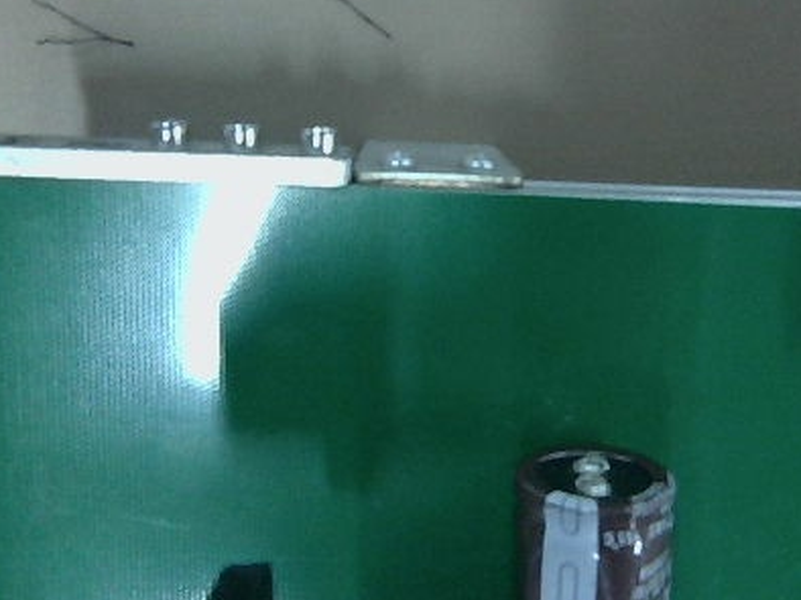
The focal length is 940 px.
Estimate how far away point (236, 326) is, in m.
0.184
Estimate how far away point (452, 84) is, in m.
0.246
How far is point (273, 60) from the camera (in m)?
0.242
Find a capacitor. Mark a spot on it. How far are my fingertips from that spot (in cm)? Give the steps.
Where the fingertips would meet: pixel (545, 583), depth ≈ 16.0 cm
Capacitor: pixel (596, 507), depth ≈ 16.9 cm
Ahead = object depth - fingertip depth = 16.9 - 16.0 = 0.9 cm
Right of the fingertips ≈ 1.0 cm
Down from the fingertips ≈ -1.1 cm
Total distance = √(ahead² + right² + down²) = √(0.9² + 1.0² + (-1.1)²) = 1.7 cm
